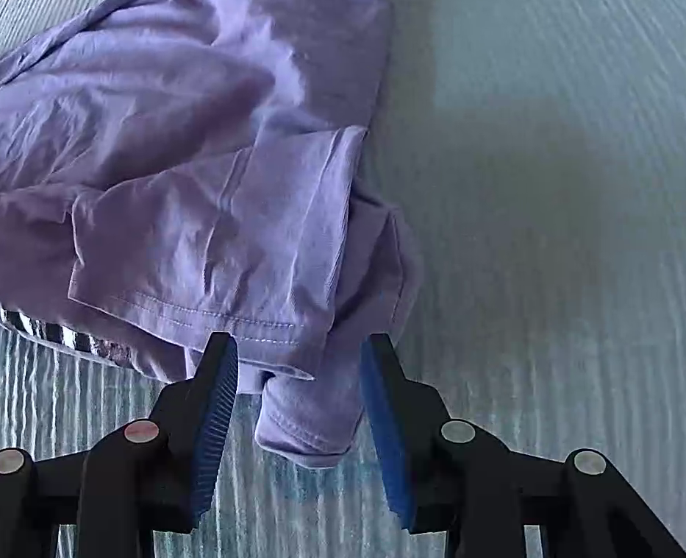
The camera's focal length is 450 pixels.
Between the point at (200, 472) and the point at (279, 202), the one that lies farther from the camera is the point at (279, 202).
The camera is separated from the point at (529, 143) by one hundred eighty-four millimetres.
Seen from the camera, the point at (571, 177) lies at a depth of one hundred seventy-seven millimetres.
